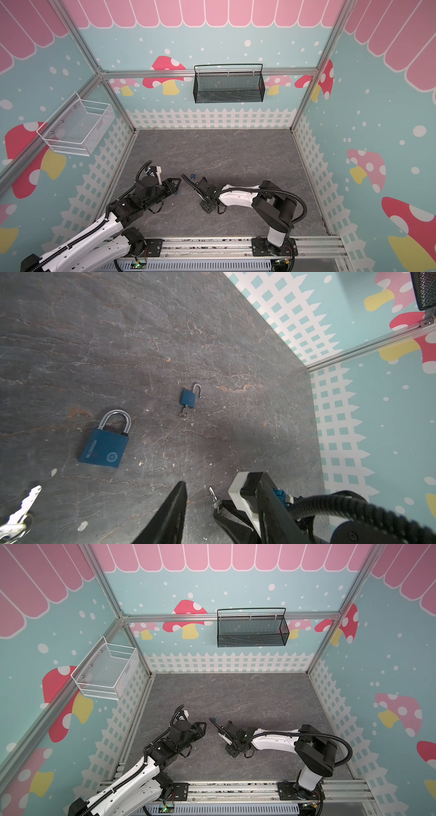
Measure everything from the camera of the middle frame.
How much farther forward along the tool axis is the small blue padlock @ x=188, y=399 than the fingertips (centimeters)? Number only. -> 18
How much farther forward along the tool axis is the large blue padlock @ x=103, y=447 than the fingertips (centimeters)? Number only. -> 7
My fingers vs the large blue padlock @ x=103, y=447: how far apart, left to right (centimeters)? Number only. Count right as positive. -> -13
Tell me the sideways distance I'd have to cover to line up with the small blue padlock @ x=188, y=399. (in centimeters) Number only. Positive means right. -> -5
